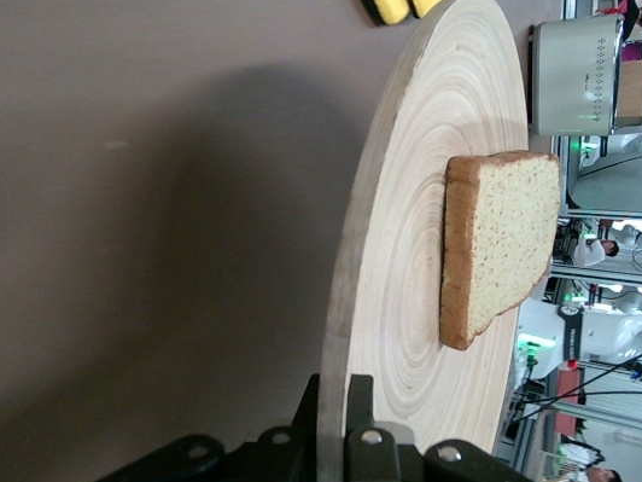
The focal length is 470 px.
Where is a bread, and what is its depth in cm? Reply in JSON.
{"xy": [502, 198], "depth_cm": 27.3}
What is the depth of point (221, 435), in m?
0.256
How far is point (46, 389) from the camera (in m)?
0.171
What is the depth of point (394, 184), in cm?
19.6
